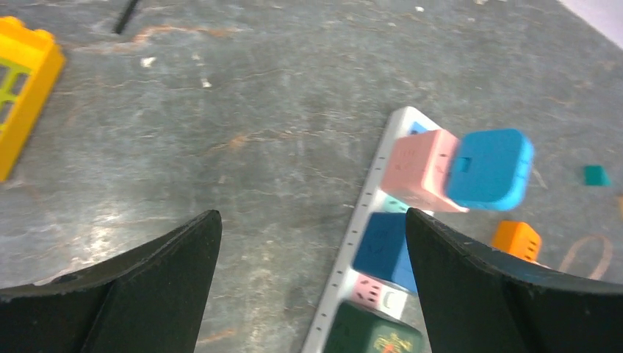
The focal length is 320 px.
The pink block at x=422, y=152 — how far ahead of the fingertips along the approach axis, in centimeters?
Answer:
11.6cm.
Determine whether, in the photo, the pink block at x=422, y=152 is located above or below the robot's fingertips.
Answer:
Above.
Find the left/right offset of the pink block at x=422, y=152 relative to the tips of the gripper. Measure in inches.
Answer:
Right by 3.8in.
